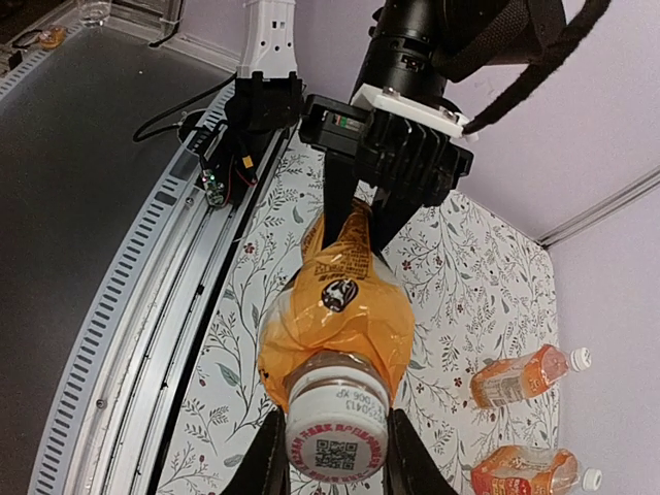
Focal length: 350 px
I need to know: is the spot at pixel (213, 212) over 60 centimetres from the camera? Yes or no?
no
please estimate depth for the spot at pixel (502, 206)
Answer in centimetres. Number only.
77.9
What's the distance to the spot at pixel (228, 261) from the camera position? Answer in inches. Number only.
16.9
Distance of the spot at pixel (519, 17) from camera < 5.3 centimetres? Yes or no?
no
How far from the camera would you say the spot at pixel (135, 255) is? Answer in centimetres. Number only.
37.7
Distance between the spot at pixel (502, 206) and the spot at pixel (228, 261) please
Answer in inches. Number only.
25.8
